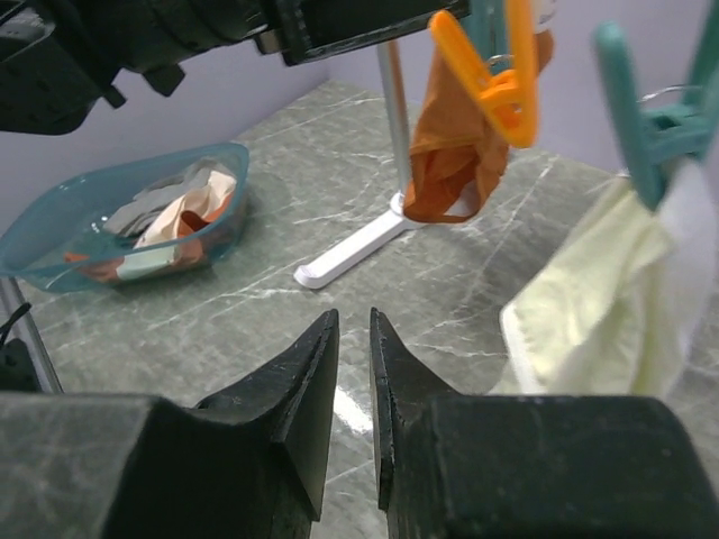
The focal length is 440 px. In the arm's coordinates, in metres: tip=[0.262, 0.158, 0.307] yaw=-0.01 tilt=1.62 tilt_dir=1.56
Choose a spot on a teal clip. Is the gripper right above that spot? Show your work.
Teal clip: at (645, 128)
Spot straight below the gripper: (435, 528)
Error right in the image ~ 0.090 m
Error up in the image ~ 0.019 m
Image right, in the arm's axes = (cos(yaw), sin(yaw)) = (cos(-0.01), sin(-0.01)) = (1.000, -0.010)
Image up, in the arm's axes = (-sin(yaw), cos(yaw)) = (0.010, 1.000)
Move = error right * image right + error up * image up = 0.090 * (1.000, -0.010) + 0.019 * (0.010, 1.000) = (0.090, 0.018) m
Target = tip + move = (0.262, 0.158) + (0.090, 0.018) = (0.352, 0.176) m
Distance to move = sqrt(0.090**2 + 0.018**2) = 0.092 m
Lined up (within 0.02 m)? 0.092 >= 0.02, so no
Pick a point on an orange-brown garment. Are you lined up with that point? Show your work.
Orange-brown garment: at (448, 157)
Spot straight below the gripper: (435, 528)
Error right in the image ~ 0.052 m
Error up in the image ~ 0.248 m
Image right, in the arm's axes = (cos(yaw), sin(yaw)) = (cos(-0.01), sin(-0.01)) = (1.000, -0.010)
Image up, in the arm's axes = (-sin(yaw), cos(yaw)) = (0.010, 1.000)
Move = error right * image right + error up * image up = 0.052 * (1.000, -0.010) + 0.248 * (0.010, 1.000) = (0.054, 0.247) m
Target = tip + move = (0.262, 0.158) + (0.054, 0.247) = (0.316, 0.405) m
Distance to move = sqrt(0.054**2 + 0.247**2) = 0.253 m
Lined up (within 0.02 m)? 0.253 >= 0.02, so no
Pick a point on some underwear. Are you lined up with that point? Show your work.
Underwear: at (583, 325)
Spot straight below the gripper: (435, 528)
Error right in the image ~ 0.077 m
Error up in the image ~ 0.000 m
Image right, in the arm's axes = (cos(yaw), sin(yaw)) = (cos(-0.01), sin(-0.01)) = (1.000, -0.010)
Image up, in the arm's axes = (-sin(yaw), cos(yaw)) = (0.010, 1.000)
Move = error right * image right + error up * image up = 0.077 * (1.000, -0.010) + 0.000 * (0.010, 1.000) = (0.077, -0.001) m
Target = tip + move = (0.262, 0.158) + (0.077, -0.001) = (0.339, 0.157) m
Distance to move = sqrt(0.077**2 + (-0.001)**2) = 0.077 m
Lined up (within 0.02 m)? 0.077 >= 0.02, so no
